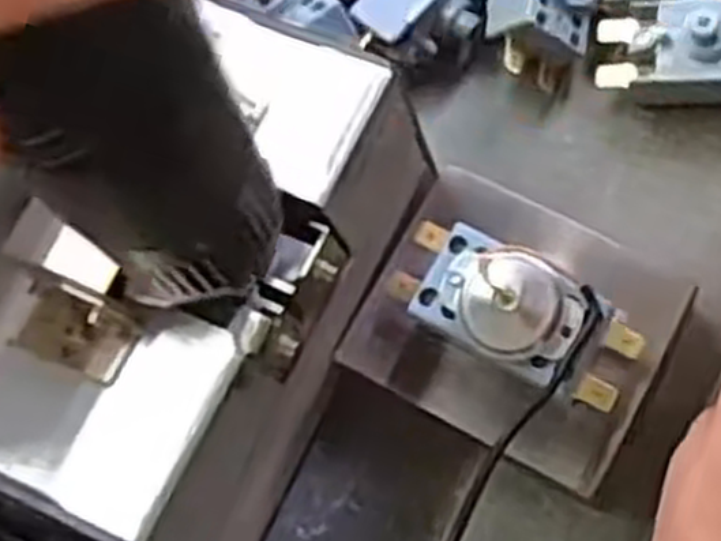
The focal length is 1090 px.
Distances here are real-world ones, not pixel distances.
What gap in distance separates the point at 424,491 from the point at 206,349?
0.305 feet

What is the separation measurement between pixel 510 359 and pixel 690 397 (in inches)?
2.51

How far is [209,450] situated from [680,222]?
0.155 m

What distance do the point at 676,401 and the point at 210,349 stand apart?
5.30 inches

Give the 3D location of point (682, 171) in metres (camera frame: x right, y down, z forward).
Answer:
(0.100, -0.031, 0.325)

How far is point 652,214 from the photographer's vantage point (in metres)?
0.325

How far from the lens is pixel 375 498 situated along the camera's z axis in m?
0.317

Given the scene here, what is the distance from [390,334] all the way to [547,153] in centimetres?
7.9

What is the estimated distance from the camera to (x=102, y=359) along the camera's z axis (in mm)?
256

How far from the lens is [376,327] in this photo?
0.304 m

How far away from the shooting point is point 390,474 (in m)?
0.318

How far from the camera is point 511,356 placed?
27.5 centimetres

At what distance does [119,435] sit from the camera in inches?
9.94

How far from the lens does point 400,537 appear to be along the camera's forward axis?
31.3cm

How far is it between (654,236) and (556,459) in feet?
0.265

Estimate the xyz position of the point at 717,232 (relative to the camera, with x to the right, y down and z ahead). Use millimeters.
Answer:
(109, -11, 320)

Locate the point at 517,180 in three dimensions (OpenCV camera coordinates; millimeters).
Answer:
(49, -28, 331)

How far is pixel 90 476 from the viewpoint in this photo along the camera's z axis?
25.1 centimetres
